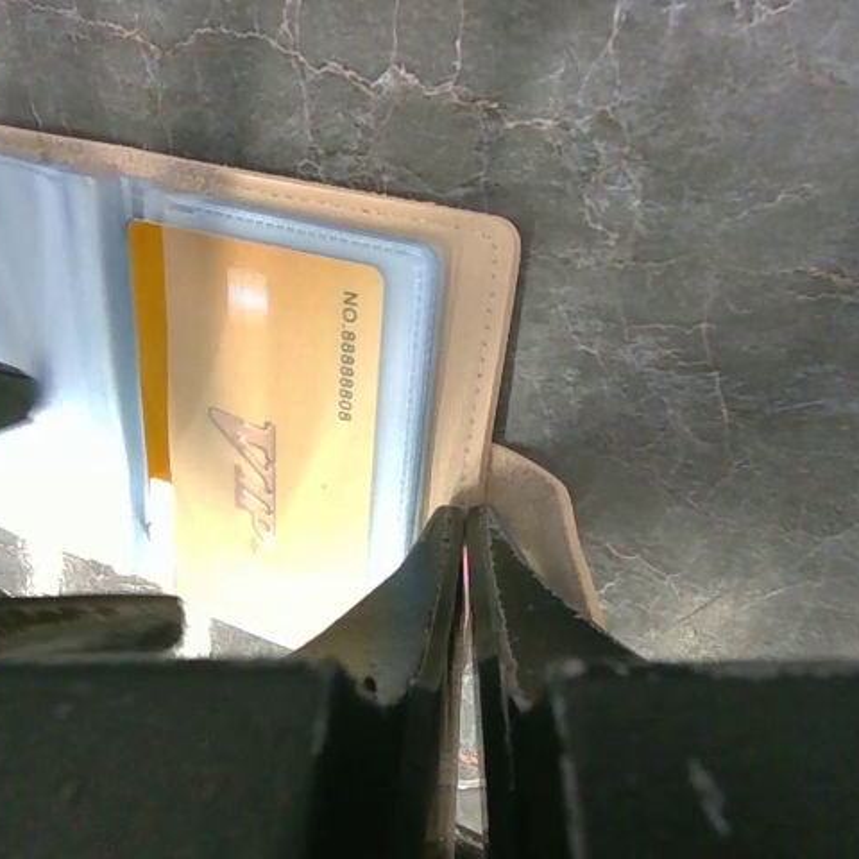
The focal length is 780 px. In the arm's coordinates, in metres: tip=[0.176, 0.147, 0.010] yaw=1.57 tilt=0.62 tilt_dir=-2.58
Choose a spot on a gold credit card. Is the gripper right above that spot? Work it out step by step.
Gold credit card: pixel (258, 349)
Going straight down, the gripper lands at: (477, 510)
Gap right in the image ≈ -0.044 m
Gap up in the image ≈ 0.031 m
Image right, in the arm's axes = (cos(yaw), sin(yaw)) = (cos(1.57), sin(1.57)) = (0.001, 1.000)
Image up, in the arm's axes = (-sin(yaw), cos(yaw)) = (-1.000, 0.001)
Move = gap right × image right + gap up × image up = -0.044 × (0.001, 1.000) + 0.031 × (-1.000, 0.001) = (-0.031, -0.044) m
Goal = tip + move = (0.176, 0.147) + (-0.031, -0.044) = (0.145, 0.103) m
Distance to move = √((-0.031)² + (-0.044)²) = 0.054 m
Lined up (within 0.02 m)? 0.054 ≥ 0.02, so no
